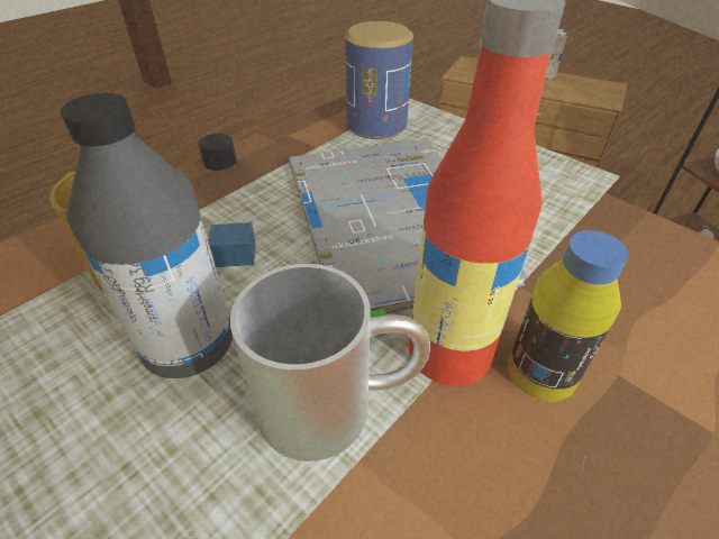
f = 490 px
1. How much distance separates the camera from the mug seen at [312, 331]? Report lengths in centimetres. Roughly is fine. Don't use digits.
Thirty-two centimetres.
2. Tell me the distance between the camera and the surface at [167, 257]. Report lengths in centimetres. Roughly is fine. Don't use digits.
Twenty-seven centimetres.
3. Depth-wise, which is further back, the cylinder seen at [217, 152] or the bottle seen at [485, 195]?
The cylinder.
4. what depth is the surface at [39, 168] at
Report lengths in centimetres. Roughly is fine. Don't use digits.
Two hundred twenty-five centimetres.
5. Estimate the real-world distance between the surface at [167, 257] and the surface at [431, 145]. Report lengths in centimetres. Roughly is fine. Don't use digits.
Thirty-six centimetres.
6. Which of these is closer to the viewer: the surface at [443, 357] or the surface at [490, 284]?
The surface at [490, 284].
